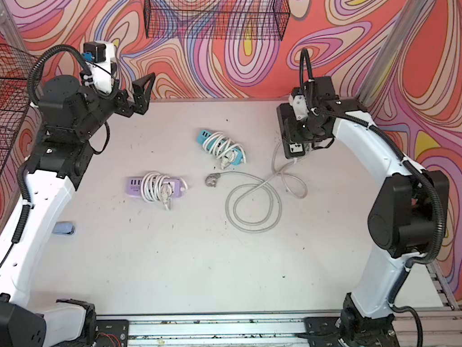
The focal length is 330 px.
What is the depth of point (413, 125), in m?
0.98
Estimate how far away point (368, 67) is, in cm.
116.2
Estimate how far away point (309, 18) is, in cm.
102.3
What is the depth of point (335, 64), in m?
1.16
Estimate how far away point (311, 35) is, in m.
1.07
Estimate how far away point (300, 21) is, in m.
1.03
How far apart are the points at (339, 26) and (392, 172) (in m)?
0.68
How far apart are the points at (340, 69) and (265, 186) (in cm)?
52.5
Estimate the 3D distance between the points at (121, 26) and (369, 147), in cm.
78.8
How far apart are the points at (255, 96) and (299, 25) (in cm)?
31.4
